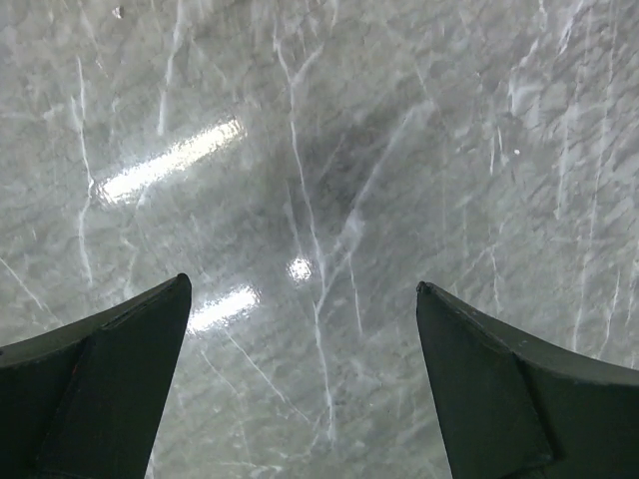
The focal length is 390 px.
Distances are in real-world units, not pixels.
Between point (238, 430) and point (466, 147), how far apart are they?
254 millimetres

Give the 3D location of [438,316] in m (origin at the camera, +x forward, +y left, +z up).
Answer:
(0.121, -0.038, -0.023)

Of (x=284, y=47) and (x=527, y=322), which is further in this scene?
(x=527, y=322)

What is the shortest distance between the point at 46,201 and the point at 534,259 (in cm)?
32.5

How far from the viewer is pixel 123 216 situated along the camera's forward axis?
0.237 metres

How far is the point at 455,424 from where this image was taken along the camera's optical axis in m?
0.107

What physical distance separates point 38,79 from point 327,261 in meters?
0.198

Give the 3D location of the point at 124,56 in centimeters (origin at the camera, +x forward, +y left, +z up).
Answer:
(21.7, 10.9, 10.4)

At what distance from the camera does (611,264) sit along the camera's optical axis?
292 mm

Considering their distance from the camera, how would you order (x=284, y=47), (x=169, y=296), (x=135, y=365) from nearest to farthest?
(x=135, y=365) → (x=169, y=296) → (x=284, y=47)

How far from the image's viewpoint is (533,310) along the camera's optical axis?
292mm

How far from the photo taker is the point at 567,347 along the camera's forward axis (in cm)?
30.4

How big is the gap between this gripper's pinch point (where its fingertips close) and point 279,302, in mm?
118

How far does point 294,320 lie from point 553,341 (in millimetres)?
204

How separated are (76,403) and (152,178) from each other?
0.582 ft

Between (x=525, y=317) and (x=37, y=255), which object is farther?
(x=525, y=317)

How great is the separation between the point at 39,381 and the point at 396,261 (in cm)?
22.4

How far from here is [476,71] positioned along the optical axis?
0.246m

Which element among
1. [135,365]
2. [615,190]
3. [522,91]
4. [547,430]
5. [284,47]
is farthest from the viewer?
[615,190]

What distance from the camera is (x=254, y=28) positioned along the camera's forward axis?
0.733 ft

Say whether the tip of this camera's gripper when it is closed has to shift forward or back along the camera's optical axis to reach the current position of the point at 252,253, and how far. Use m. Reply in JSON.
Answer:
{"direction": "forward", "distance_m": 0.104}

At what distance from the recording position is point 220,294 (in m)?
0.256

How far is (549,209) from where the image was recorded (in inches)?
10.82

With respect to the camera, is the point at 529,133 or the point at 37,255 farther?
the point at 529,133

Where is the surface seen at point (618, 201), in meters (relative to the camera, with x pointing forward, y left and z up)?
(0.281, -0.219, 0.030)

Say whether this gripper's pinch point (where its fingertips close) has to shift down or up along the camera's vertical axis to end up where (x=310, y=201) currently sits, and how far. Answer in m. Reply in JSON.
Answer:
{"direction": "up", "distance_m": 0.044}

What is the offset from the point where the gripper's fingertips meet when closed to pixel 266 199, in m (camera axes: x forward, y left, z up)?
(0.097, 0.027, 0.045)
